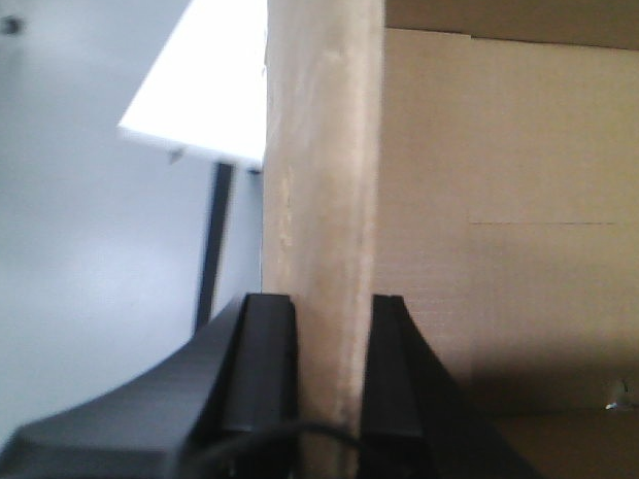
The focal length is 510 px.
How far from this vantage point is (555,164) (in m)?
0.338

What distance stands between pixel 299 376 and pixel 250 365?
0.014 m

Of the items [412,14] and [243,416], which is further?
[412,14]

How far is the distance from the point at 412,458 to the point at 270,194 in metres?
0.132

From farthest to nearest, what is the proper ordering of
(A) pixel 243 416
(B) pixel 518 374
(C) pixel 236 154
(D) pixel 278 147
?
(C) pixel 236 154 → (B) pixel 518 374 → (D) pixel 278 147 → (A) pixel 243 416

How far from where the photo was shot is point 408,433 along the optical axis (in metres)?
0.074

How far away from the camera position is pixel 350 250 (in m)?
0.084

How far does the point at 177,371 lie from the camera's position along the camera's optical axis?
78 mm

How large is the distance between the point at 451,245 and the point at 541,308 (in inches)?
2.75

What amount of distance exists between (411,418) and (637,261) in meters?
0.358

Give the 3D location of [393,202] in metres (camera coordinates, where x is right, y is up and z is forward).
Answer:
(0.051, 0.026, 0.354)

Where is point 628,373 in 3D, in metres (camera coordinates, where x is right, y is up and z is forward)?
(0.212, -0.092, 0.363)

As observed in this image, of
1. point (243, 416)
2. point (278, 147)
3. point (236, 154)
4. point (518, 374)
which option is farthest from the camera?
point (236, 154)

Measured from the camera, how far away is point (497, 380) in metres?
0.317

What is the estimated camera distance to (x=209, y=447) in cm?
7.2

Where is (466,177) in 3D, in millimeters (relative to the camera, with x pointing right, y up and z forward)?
(94, 40, 326)

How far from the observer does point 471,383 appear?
0.342 metres

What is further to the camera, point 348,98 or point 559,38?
point 559,38

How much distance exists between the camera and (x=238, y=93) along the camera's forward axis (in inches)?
28.75

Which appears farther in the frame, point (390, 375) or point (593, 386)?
point (593, 386)

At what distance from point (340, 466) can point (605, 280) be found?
1.122ft

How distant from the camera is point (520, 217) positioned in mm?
331

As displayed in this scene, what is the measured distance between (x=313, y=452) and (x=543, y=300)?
0.920 ft
